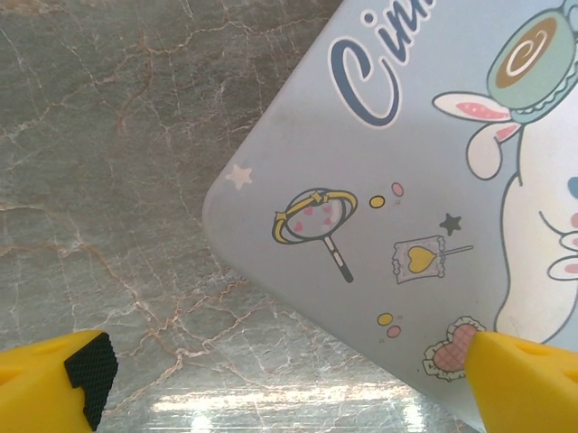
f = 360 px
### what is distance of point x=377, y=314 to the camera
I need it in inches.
~3.6 inches

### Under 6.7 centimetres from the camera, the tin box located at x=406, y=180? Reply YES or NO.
NO

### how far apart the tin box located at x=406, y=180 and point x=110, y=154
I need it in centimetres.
~12.3 centimetres

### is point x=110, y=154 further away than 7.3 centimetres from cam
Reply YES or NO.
YES

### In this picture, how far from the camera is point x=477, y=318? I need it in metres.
~0.095 metres

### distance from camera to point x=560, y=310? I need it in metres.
~0.098 metres

